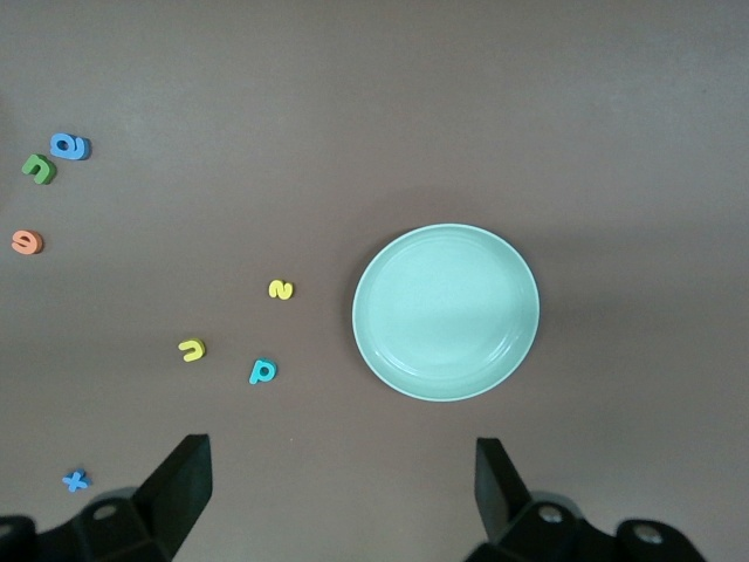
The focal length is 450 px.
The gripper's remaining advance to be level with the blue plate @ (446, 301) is thirty-four centimetres.
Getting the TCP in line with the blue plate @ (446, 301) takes nine centimetres to the right and zero centimetres up.
